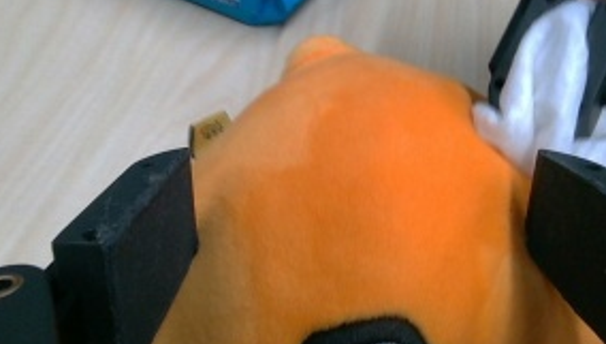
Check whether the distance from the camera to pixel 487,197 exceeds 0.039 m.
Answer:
Yes.
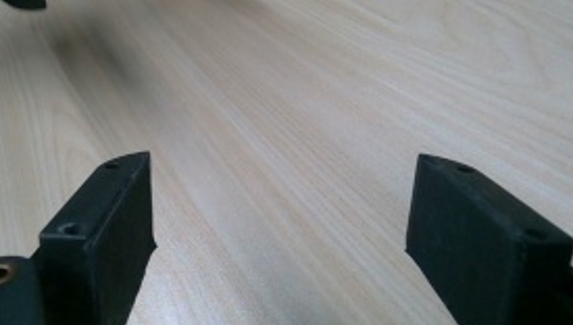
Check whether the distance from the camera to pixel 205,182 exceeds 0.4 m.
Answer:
No.
